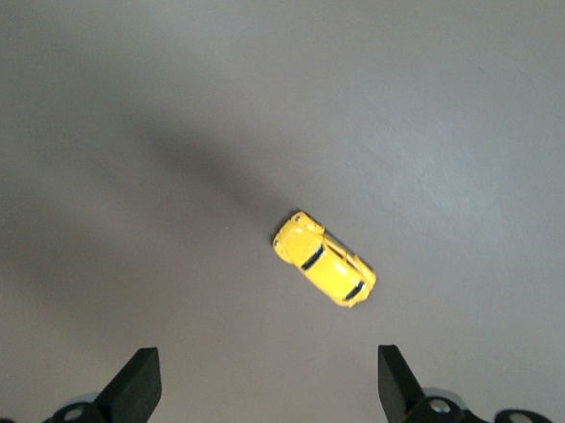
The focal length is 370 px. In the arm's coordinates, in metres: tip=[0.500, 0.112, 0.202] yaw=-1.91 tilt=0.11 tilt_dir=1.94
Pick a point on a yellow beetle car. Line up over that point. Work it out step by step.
Yellow beetle car: pixel (304, 243)
Going straight down, the gripper lands at: (295, 250)
Offset right in the picture ≈ 0.007 m
Offset up in the picture ≈ 0.006 m
Picture right, in the arm's axes = (cos(yaw), sin(yaw)) = (cos(-1.91), sin(-1.91)) = (-0.333, -0.943)
Picture up, in the arm's axes = (-sin(yaw), cos(yaw)) = (0.943, -0.333)
Move = offset right × picture right + offset up × picture up = 0.007 × (-0.333, -0.943) + 0.006 × (0.943, -0.333) = (0.003, -0.009) m
New position = tip + move = (0.500, 0.112) + (0.003, -0.009) = (0.503, 0.103) m
Distance to move = √(0.003² + (-0.009)²) = 0.009 m
Lined up to begin with (within 0.02 m)? 0.009 < 0.02, so yes
